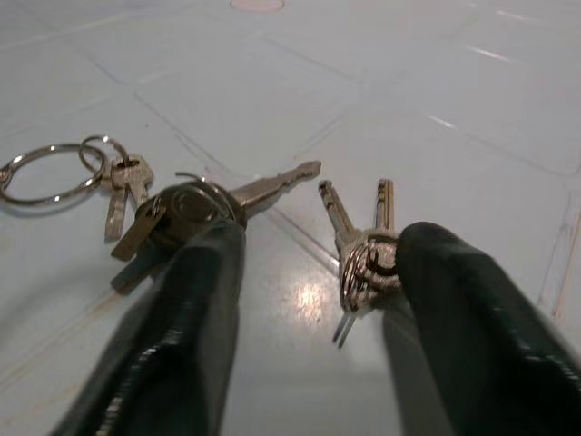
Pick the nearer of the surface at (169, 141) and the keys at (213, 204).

the keys at (213, 204)

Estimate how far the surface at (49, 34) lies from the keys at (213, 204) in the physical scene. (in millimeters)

about 224 mm

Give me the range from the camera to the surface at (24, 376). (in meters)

about 0.095 m

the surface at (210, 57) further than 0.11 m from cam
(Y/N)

Y

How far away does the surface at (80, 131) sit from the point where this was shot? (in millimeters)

about 165 mm

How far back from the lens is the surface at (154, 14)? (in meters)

about 0.277 m

